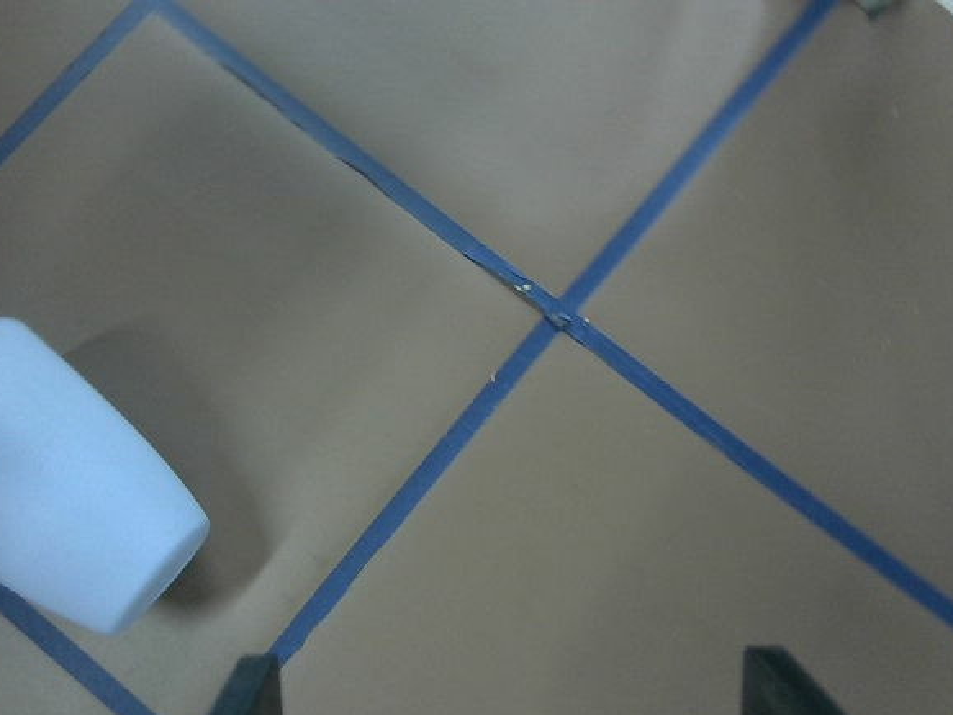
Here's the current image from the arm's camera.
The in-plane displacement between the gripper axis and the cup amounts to 150mm to the left and 13mm up.
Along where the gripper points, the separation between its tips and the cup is 99mm.
